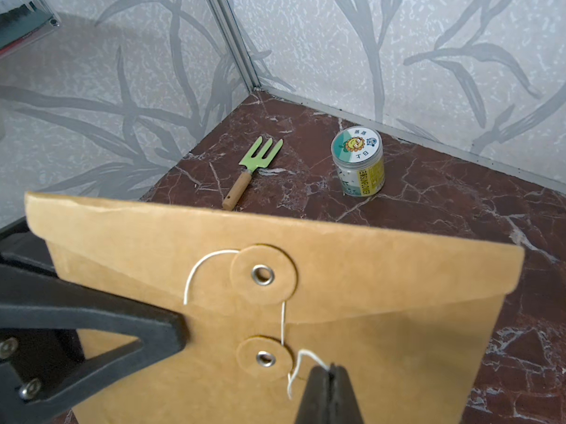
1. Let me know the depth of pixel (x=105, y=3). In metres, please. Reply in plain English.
Depth: 0.612 m.
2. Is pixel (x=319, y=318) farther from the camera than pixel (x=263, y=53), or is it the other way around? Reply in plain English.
Pixel (x=263, y=53) lies farther out.
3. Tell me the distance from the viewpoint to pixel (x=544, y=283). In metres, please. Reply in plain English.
Somewhere near 0.382 m.
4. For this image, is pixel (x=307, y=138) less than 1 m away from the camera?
Yes
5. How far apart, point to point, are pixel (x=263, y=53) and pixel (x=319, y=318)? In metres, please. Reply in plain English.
Around 0.772 m.
